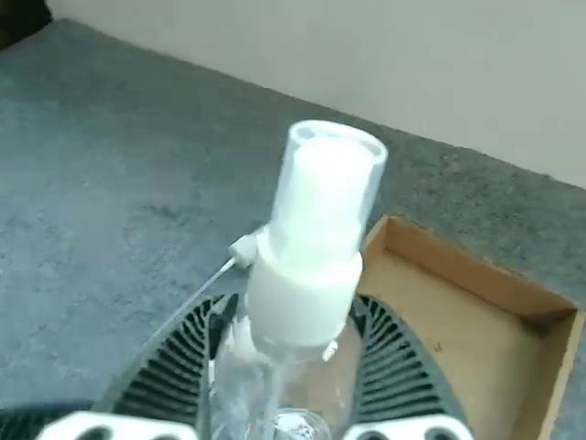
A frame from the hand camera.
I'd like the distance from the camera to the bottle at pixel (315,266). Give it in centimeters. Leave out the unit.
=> 8.4
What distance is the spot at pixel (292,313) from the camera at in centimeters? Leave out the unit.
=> 9.0
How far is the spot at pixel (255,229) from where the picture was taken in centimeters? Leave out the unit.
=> 37.6
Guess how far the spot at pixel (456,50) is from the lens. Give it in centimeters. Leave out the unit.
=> 36.5
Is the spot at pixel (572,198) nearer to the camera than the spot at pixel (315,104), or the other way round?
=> spot at pixel (572,198)
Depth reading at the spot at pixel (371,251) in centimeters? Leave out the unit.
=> 33.1
